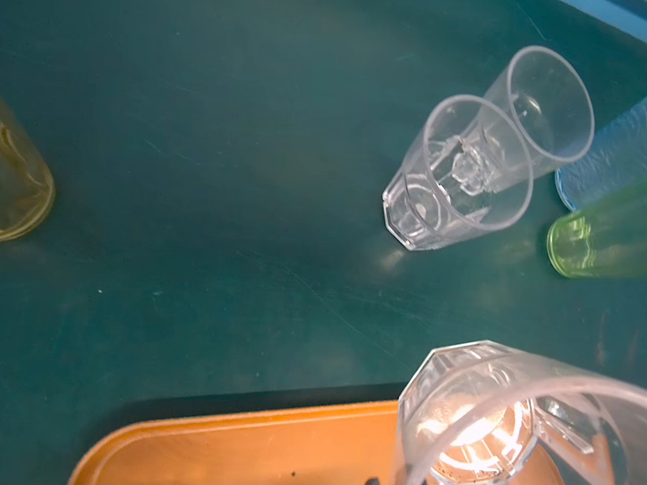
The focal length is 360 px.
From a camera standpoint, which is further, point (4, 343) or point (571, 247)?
point (571, 247)

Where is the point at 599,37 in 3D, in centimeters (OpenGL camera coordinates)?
(33.9, 23.6, -41.6)

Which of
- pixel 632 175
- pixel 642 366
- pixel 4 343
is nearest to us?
pixel 4 343

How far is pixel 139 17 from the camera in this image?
0.288 m

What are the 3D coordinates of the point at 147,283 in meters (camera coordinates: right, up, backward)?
(-0.105, -0.026, -0.245)

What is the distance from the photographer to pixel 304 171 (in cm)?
28.6

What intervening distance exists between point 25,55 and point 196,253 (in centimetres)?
14.4

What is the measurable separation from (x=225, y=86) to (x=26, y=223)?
0.143 m

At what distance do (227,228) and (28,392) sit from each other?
134 mm

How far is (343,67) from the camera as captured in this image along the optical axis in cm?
31.7

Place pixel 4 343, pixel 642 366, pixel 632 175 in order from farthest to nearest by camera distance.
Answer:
pixel 642 366, pixel 632 175, pixel 4 343

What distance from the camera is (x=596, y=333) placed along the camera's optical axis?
0.316 meters

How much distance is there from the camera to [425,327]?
0.906 feet

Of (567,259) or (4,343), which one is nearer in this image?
(4,343)

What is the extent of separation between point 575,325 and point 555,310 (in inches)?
1.12

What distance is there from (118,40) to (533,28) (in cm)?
39.1

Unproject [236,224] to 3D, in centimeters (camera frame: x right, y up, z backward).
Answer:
(-5.7, 0.9, -26.5)

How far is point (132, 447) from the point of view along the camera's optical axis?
0.714ft

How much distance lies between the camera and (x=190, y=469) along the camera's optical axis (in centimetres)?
21.9

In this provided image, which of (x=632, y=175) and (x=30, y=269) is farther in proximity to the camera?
(x=632, y=175)

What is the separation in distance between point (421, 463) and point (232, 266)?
0.213 meters

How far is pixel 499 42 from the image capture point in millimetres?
371

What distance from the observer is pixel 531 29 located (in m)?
0.388
